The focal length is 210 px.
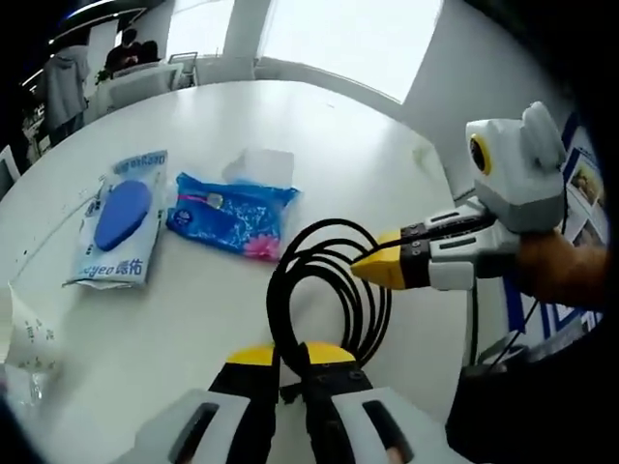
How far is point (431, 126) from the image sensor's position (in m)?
1.370

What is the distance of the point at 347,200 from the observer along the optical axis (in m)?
0.292

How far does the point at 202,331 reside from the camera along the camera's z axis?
15.3 cm

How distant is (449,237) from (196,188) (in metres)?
0.246

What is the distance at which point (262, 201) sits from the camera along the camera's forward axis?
20.6 centimetres

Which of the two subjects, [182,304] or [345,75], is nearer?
[182,304]

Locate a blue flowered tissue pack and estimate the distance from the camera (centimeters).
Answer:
(232, 215), 20.8 centimeters

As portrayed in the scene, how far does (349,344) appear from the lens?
0.169 m

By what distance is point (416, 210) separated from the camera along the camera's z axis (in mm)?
328

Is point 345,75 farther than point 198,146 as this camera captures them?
Yes

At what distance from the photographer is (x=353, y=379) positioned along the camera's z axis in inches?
2.55

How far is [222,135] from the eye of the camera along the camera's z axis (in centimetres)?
34.2

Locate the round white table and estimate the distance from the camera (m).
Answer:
[319,126], 0.452 m

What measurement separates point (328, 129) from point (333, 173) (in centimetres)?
21.3

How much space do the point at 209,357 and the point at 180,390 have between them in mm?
43

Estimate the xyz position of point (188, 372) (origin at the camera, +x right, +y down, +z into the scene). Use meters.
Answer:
(-0.093, 0.105, 0.128)

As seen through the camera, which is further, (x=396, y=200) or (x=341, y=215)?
(x=396, y=200)

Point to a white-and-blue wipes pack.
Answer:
[121,227]

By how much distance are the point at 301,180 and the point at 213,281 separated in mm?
194

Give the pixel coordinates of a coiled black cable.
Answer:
(319,232)

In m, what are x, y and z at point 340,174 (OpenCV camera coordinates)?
(0.070, -0.121, 0.331)
